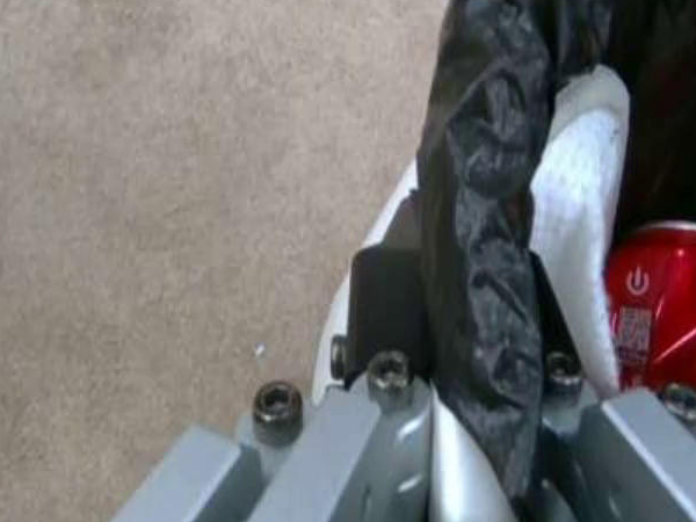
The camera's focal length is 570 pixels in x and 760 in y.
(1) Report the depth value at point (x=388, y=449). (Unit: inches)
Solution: Approximately 3.4 in
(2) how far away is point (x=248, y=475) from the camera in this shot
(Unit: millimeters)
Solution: Approximately 84 mm
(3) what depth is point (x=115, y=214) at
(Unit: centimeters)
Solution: Approximately 46.0 cm
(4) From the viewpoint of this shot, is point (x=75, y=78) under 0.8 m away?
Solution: Yes
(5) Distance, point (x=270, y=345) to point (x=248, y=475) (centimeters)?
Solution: Approximately 38.6 cm
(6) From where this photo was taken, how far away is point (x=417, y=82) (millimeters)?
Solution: Approximately 632 mm
